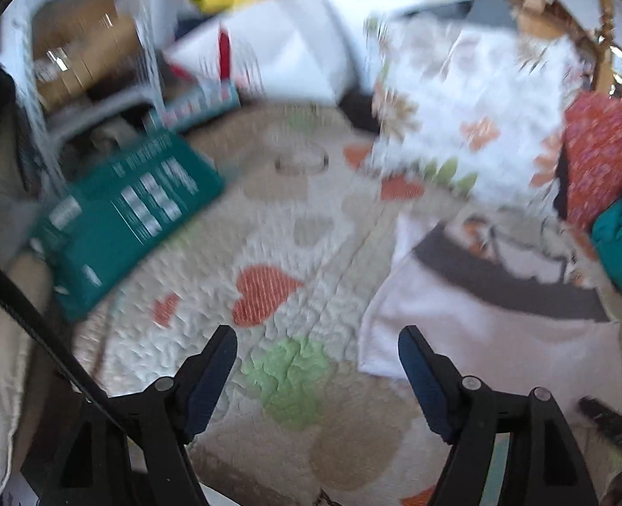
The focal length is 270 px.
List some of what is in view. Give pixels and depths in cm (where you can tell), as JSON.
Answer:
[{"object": "red patterned cloth", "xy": [613, 150]}, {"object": "teal box", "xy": [122, 223], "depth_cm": 32.6}, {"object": "pale pink garment", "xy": [486, 332], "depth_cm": 24.0}, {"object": "bumpy quilt", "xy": [286, 245], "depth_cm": 36.6}, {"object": "flowered pillow", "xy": [465, 110], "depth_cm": 38.5}]

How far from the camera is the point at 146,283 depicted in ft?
1.028

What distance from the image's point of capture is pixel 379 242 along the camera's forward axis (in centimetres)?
37.7

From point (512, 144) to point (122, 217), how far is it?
66.6 centimetres

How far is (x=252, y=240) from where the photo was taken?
371mm

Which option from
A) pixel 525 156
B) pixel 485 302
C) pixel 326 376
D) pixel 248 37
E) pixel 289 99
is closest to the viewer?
pixel 326 376

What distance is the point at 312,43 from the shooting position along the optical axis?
19.23 inches

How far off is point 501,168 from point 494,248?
0.161 metres

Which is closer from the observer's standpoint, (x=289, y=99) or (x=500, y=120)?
(x=500, y=120)

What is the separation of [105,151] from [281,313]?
0.751m

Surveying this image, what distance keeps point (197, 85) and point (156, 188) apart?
1.130 ft

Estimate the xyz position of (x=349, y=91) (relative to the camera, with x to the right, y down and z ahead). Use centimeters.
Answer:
(10.1, -43.2, 61.6)

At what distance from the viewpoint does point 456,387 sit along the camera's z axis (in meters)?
0.067

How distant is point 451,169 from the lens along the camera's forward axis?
1.417 feet

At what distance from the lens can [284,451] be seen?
0.196 m

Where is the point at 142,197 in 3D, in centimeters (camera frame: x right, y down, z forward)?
(-26.4, -8.7, 35.2)

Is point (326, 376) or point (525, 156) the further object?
point (525, 156)

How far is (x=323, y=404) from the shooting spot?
0.738 ft
